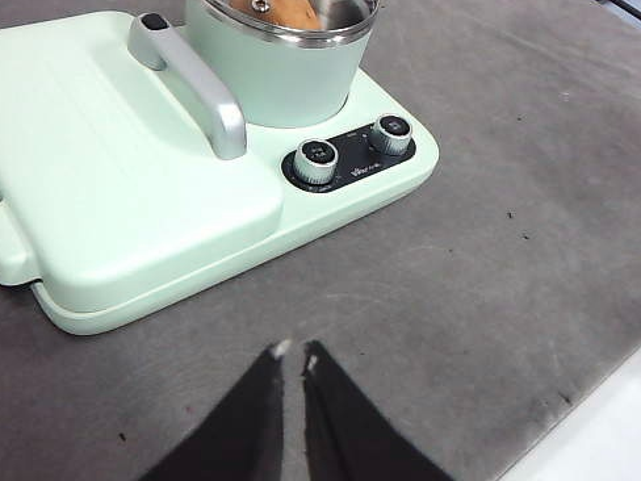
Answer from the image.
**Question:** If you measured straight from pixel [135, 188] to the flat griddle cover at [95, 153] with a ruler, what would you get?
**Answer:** 4.0 centimetres

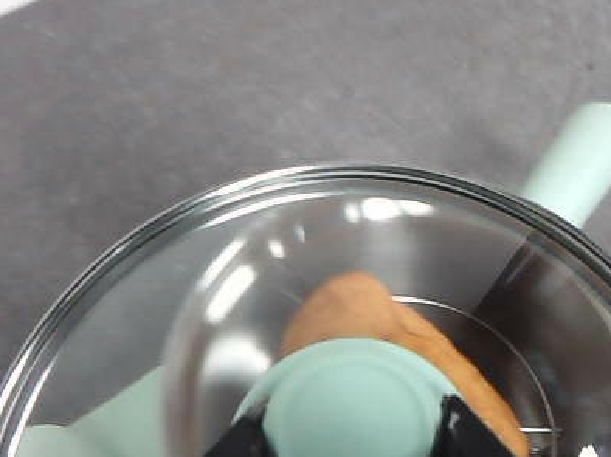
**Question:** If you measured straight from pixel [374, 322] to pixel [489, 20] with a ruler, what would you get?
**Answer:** 37.9 centimetres

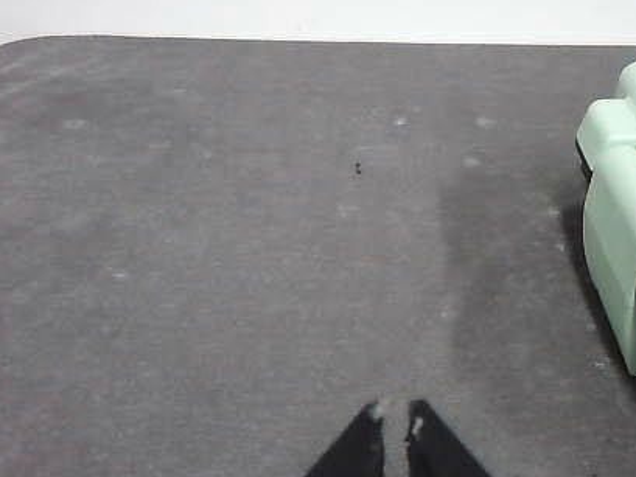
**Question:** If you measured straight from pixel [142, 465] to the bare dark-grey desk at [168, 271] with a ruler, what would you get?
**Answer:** 12.5 centimetres

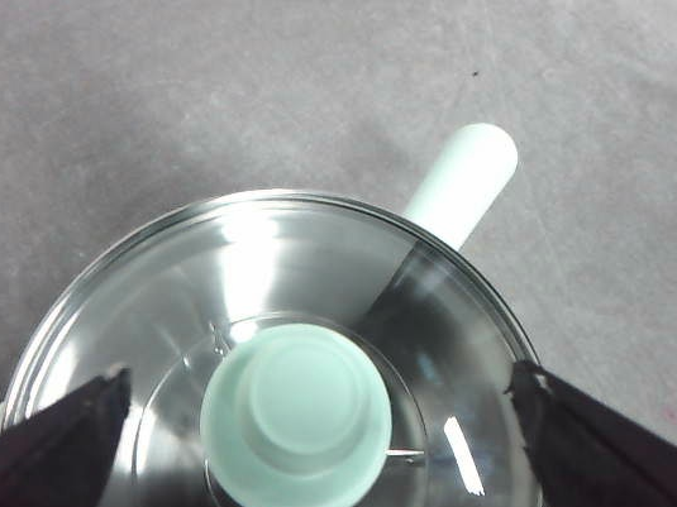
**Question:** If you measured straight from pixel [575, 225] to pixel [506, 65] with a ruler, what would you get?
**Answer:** 14.1 centimetres

